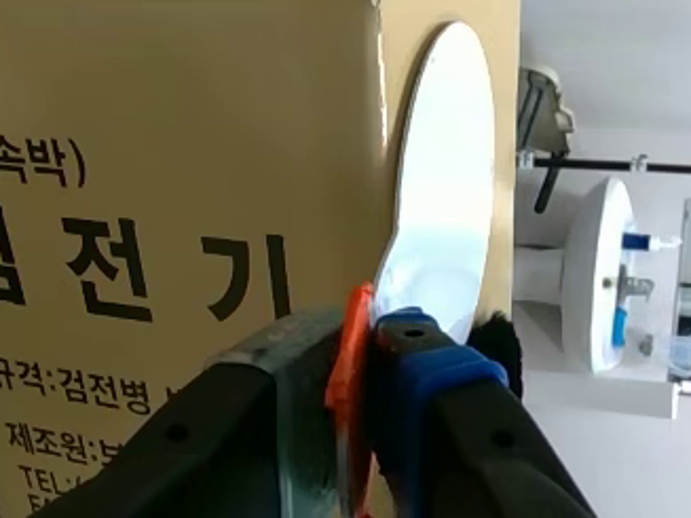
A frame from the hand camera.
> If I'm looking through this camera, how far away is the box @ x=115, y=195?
14.7 cm
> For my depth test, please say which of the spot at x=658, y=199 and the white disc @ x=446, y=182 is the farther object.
The spot at x=658, y=199
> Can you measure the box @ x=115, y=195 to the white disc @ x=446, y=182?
5.8 cm
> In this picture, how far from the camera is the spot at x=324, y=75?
12.3 cm
